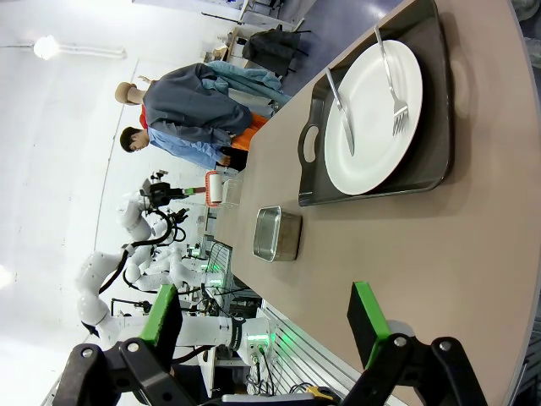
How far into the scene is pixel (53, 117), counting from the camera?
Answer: 3.72 m
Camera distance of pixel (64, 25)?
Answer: 3.24 m
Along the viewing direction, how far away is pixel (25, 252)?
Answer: 3.56 m
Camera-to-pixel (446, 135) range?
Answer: 0.30 m
